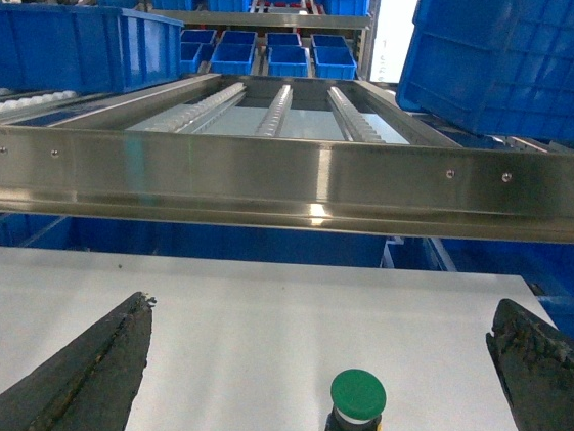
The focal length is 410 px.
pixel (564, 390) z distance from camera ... 7.5 cm.
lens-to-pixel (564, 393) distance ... 7.5 cm.
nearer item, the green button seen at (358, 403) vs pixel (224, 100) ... The green button seen at (358, 403).
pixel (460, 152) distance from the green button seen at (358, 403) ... 24.6 cm.
